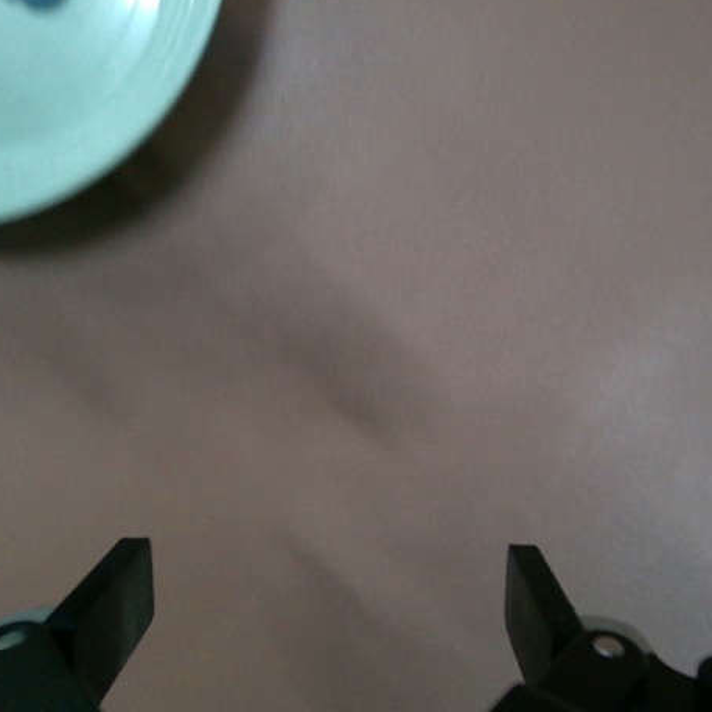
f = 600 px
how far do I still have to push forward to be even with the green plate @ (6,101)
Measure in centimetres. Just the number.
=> 6
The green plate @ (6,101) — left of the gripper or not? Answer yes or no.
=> yes
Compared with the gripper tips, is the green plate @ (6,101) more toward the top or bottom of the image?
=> top
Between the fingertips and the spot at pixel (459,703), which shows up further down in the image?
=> the spot at pixel (459,703)
